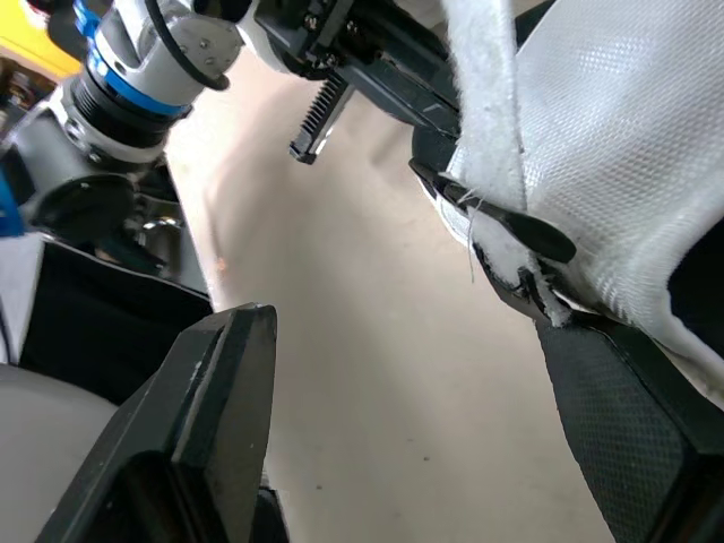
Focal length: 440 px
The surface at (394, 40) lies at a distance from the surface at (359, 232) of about 3.9 in.
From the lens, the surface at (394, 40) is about 5.8 in away.
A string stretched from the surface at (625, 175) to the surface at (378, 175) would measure 6.5 in.
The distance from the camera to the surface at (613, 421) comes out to 2.7 in.
